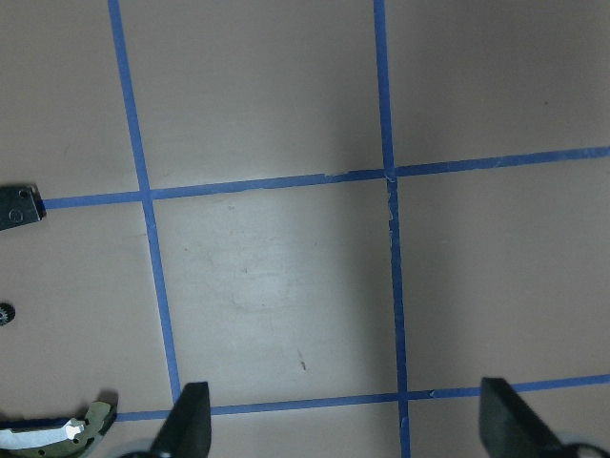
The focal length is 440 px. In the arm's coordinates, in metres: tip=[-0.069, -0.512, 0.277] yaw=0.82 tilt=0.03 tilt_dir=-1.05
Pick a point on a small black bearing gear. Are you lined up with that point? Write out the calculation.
Small black bearing gear: at (7, 310)
Going straight down, the gripper lands at: (324, 246)
Error right in the picture ≈ -0.334 m
Error up in the picture ≈ -0.061 m
Picture right, in the arm's axes = (cos(yaw), sin(yaw)) = (cos(0.82), sin(0.82)) = (0.682, 0.731)
Picture up, in the arm's axes = (-sin(yaw), cos(yaw)) = (-0.731, 0.682)
Move = error right · picture right + error up · picture up = -0.334 · (0.682, 0.731) + (-0.061) · (-0.731, 0.682) = (-0.183, -0.286) m
Goal = tip + move = (-0.069, -0.512) + (-0.183, -0.286) = (-0.252, -0.798) m
Distance to move = √((-0.183)² + (-0.286)²) = 0.340 m
Lined up (within 0.02 m)? 0.340 ≥ 0.02, so no
